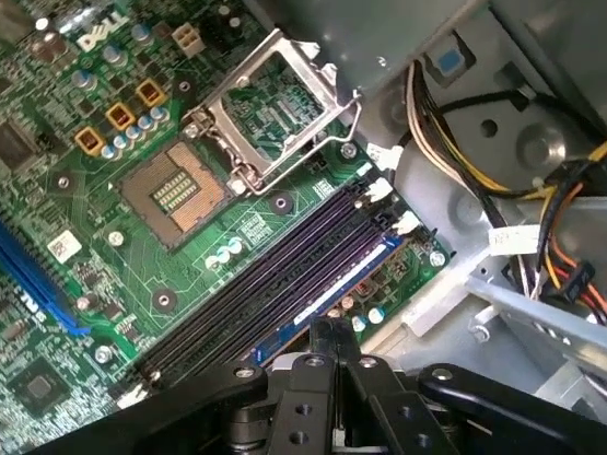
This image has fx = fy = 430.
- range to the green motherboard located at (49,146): 0.202 meters
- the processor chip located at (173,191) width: 0.039 meters
